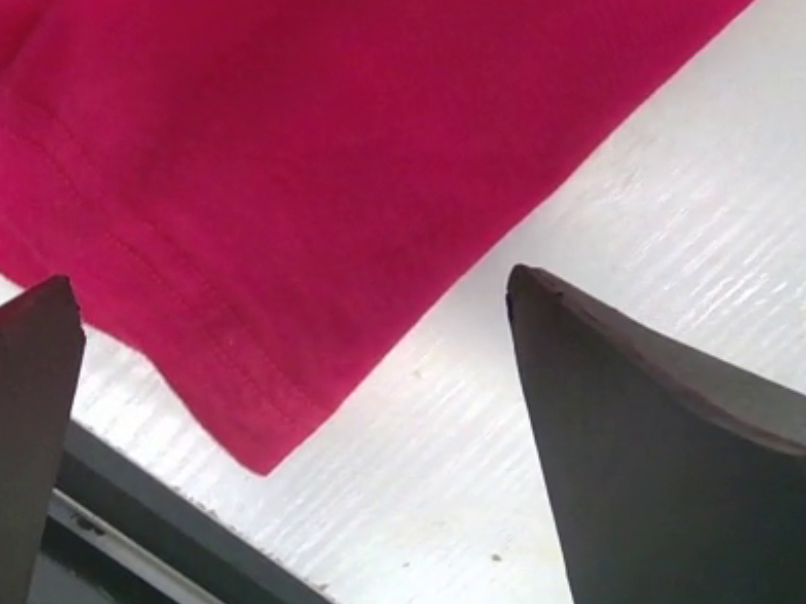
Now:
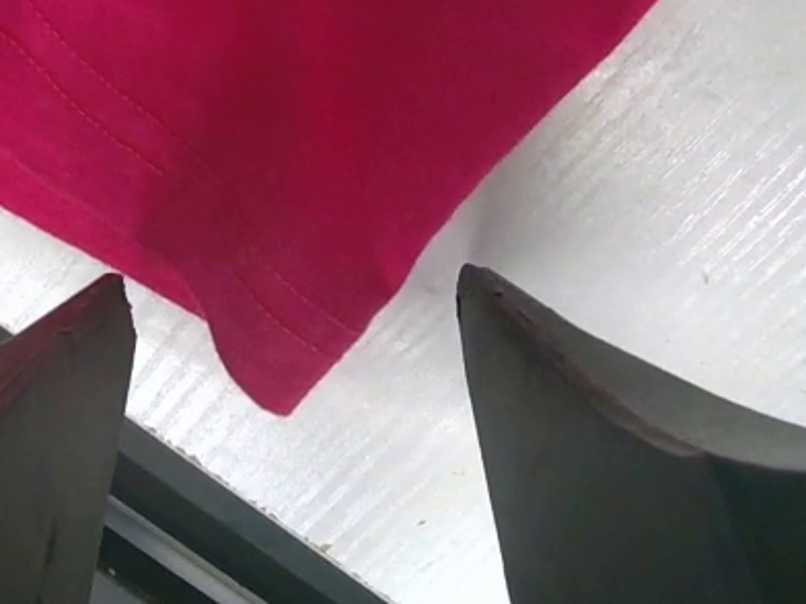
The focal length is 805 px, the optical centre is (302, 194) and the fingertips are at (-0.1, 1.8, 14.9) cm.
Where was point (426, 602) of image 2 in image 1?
out of view
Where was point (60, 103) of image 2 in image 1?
[74, 204]
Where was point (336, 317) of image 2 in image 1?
[306, 394]
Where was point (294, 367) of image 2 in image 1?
[271, 434]
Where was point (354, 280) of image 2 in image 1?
[327, 364]
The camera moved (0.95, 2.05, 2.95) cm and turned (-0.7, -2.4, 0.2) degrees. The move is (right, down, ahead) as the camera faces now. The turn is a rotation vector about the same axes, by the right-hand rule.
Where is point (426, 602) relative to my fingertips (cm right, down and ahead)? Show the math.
Same point in image 1: out of view, so can't triangulate
Depth ~ 18.6 cm
Right of the camera = (x - centre x) * depth / focal length = (426 - 302) * 18.6 / 805 = 2.9 cm
Down from the camera = (y - centre y) * depth / focal length = (602 - 194) * 18.6 / 805 = 9.4 cm
From the fingertips = (right, down, depth) - fingertips = (2.9, 9.4, 18.6) - (-0.1, 1.8, 14.9) = (3.0, 7.6, 3.7) cm
Is that point where the fingertips would close? no
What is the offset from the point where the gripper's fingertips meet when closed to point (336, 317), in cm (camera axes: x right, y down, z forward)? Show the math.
Same point in image 1: (306, 394)
Lens distortion: small
Without the rotation = (306, 394) rotated by (0.7, 2.4, -0.2) degrees = (340, 384)
Shift in y = 384 - 317 = 67 px
Pixels from centre = 384 - 194 = 190 px
Depth = (focal length * move down - pixels from centre * move ahead) / shift = (805 * 2.05 - 190 * 2.95) / 67 = (1650.25 - 560.5) / 67 = 1089.75 / 67 = 16.3 cm
Right of the camera = (x - centre x) * depth / focal length = (336 - 302) * 16.3 / 805 = 0.7 cm
Down from the camera = (y - centre y) * depth / focal length = (317 - 194) * 16.3 / 805 = 2.5 cm
From the fingertips = (right, down, depth) - fingertips = (0.7, 2.5, 16.3) - (-0.1, 1.8, 14.9) = (0.8, 0.7, 1.4) cm
Is that point where the fingertips would close? maybe
